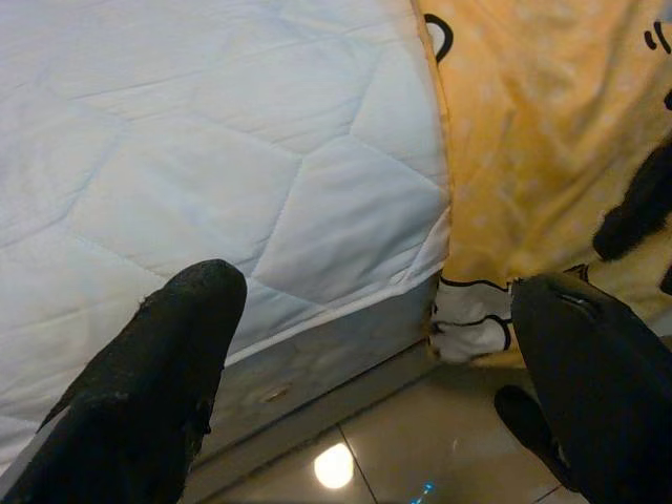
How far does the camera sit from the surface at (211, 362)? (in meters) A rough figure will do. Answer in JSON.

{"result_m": 0.08}

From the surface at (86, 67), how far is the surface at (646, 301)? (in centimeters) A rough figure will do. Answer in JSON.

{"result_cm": 50}

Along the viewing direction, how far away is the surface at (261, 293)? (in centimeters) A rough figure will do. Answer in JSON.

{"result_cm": 27}

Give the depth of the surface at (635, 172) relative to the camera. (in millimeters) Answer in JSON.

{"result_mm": 322}

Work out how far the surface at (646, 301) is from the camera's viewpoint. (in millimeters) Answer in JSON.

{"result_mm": 381}

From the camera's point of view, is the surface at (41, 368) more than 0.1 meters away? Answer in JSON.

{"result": true}

